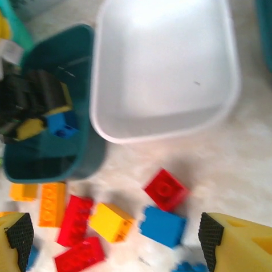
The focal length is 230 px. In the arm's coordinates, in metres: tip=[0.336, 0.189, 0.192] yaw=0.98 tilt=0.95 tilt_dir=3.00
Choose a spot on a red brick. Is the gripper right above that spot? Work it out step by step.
Red brick: at (166, 190)
Going straight down, the gripper lands at: (203, 224)
Gap right in the picture ≈ -0.025 m
Gap up in the picture ≈ 0.034 m
Picture right, in the arm's axes = (cos(yaw), sin(yaw)) = (cos(0.98), sin(0.98)) = (0.557, 0.830)
Picture up, in the arm's axes = (-sin(yaw), cos(yaw)) = (-0.830, 0.557)
Move = gap right × picture right + gap up × picture up = -0.025 × (0.557, 0.830) + 0.034 × (-0.830, 0.557) = (-0.042, -0.002) m
Target = tip + move = (0.336, 0.189) + (-0.042, -0.002) = (0.294, 0.187) m
Distance to move = √((-0.042)² + (-0.002)²) = 0.042 m
Lined up (within 0.02 m)? 0.042 ≥ 0.02, so no
